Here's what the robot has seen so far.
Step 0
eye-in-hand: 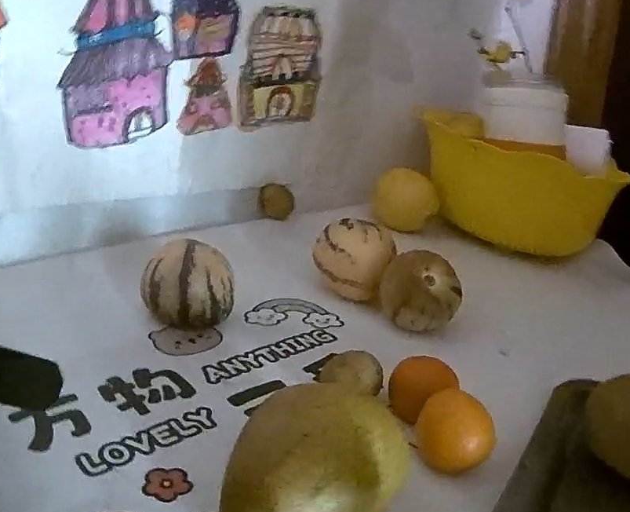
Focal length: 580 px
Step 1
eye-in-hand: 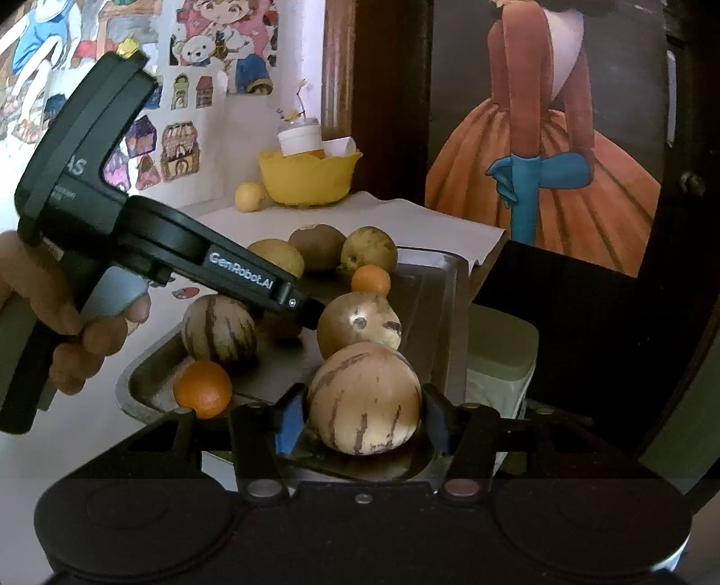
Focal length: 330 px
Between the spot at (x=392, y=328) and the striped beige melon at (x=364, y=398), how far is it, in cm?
~7.8 cm
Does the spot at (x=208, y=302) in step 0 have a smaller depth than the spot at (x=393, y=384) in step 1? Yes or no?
no
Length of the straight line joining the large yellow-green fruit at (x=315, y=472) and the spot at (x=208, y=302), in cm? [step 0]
~15.7 cm
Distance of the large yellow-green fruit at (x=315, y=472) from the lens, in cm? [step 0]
~16.5 cm
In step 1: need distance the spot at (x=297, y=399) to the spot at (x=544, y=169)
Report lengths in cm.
~78.2 cm
